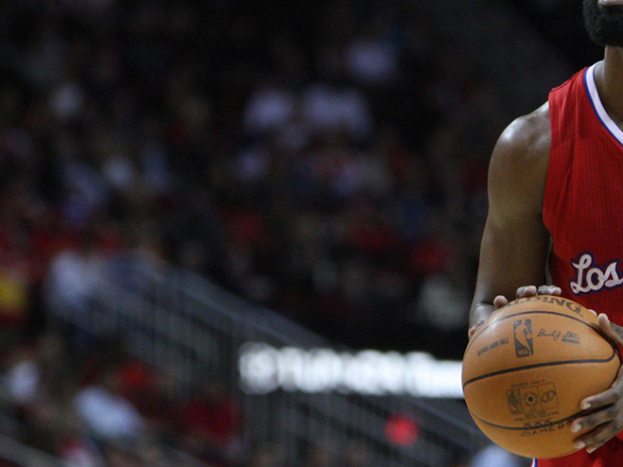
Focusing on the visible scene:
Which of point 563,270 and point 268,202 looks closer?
point 563,270

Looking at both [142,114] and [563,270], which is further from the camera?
[142,114]

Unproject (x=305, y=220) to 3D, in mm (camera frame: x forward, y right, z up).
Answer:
(28641, -60, 134)

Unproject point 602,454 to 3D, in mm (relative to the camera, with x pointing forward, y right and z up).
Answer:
(8020, 857, -650)

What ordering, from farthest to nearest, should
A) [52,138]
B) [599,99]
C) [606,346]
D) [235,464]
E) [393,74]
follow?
[393,74]
[52,138]
[235,464]
[599,99]
[606,346]

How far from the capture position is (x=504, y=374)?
7046 mm

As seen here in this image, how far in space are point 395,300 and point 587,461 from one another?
19130 millimetres

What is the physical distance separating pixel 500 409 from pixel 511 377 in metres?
0.11

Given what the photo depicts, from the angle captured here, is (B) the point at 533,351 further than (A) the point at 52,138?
No

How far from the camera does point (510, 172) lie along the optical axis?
8.20 metres

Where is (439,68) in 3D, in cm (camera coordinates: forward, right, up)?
(3785, 178, 229)

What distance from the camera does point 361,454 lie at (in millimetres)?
25101

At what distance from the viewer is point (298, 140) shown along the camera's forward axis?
107 feet

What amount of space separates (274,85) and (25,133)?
6120 mm

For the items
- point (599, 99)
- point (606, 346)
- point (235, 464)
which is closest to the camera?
point (606, 346)

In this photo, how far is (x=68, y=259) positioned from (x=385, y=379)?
3.27 meters

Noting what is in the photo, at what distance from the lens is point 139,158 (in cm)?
3016

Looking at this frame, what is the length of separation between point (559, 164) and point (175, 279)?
1839 cm

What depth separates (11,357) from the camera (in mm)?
23805

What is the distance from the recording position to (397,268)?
28.8 m

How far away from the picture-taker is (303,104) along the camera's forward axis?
34.2 metres

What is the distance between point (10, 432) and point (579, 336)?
16.2m

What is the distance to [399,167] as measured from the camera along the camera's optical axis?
108 feet
